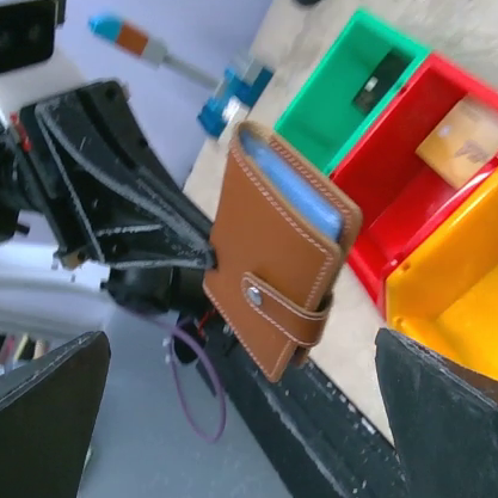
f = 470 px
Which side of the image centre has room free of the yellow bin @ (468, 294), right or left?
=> Left
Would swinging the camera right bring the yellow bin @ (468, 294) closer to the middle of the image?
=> Yes
